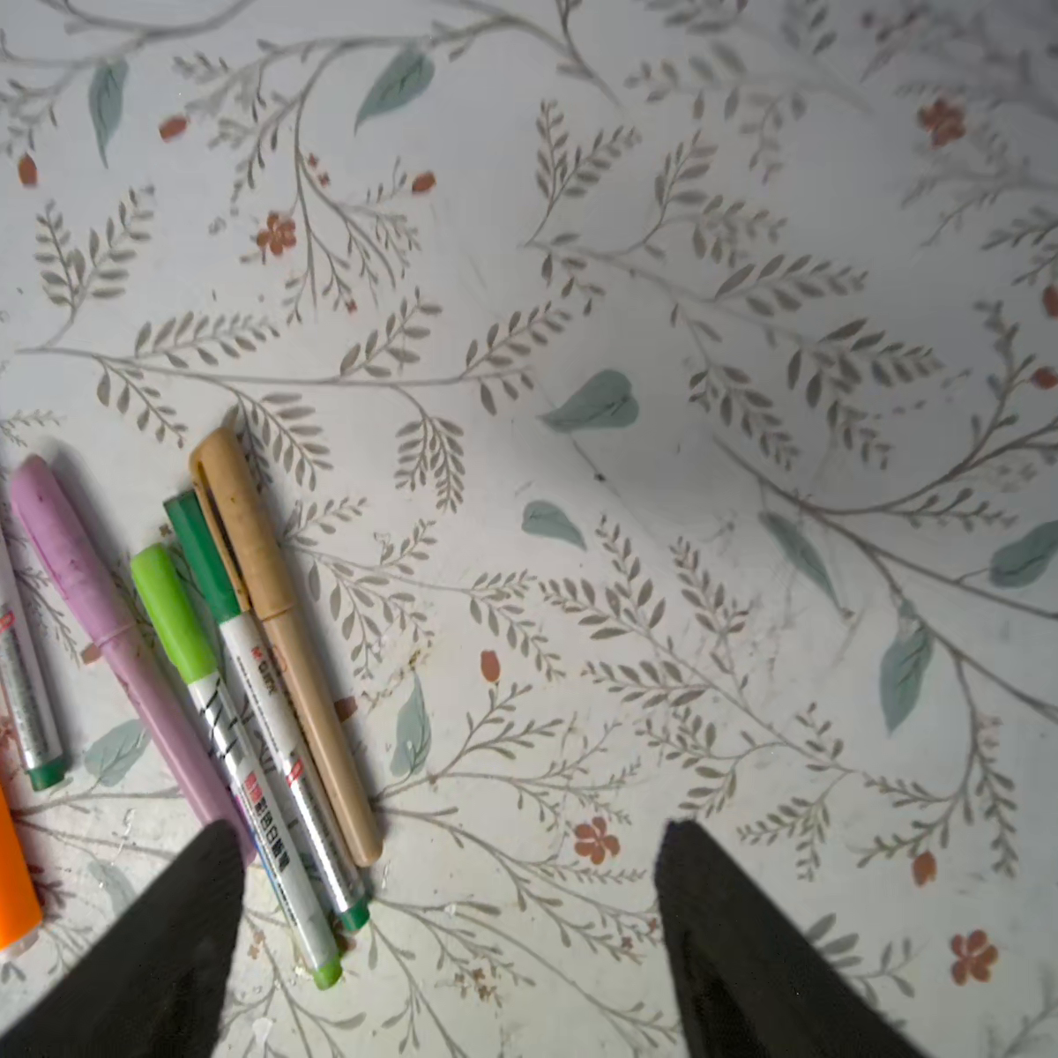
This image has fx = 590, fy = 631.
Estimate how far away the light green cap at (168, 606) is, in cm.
17.6
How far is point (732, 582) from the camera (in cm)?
19.5
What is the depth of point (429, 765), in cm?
19.6
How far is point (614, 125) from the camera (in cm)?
19.5
